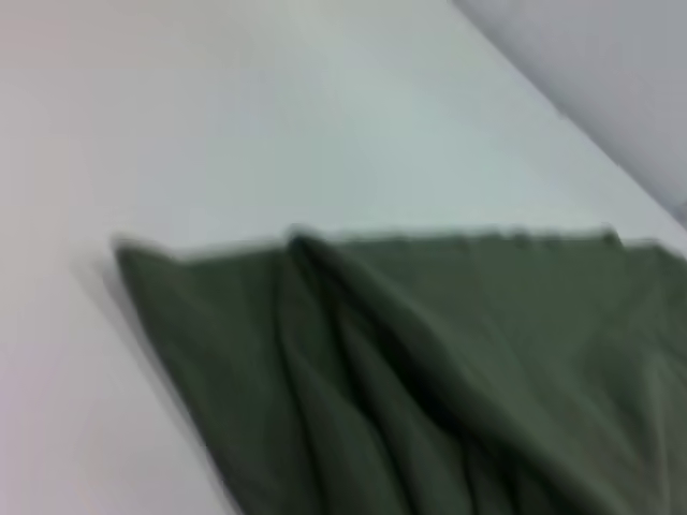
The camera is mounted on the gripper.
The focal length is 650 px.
### Estimate the distance from the camera to pixel (422, 144). Use cm.
53.5 cm

### Is pixel (441, 52) nearer to the point the photo was taken from than pixel (325, 409)? Answer yes or no.
no

### I'd like the distance from the camera to pixel (216, 152). Use cm.
35.9 cm

### How far from pixel (231, 422) is pixel (441, 52)? Use cm.
62.8 cm

### Is it pixel (438, 393) or pixel (231, 422) that's closer to the camera?
pixel (231, 422)

### How much distance separates the camera from pixel (171, 443)? Use cm.
22.3 cm

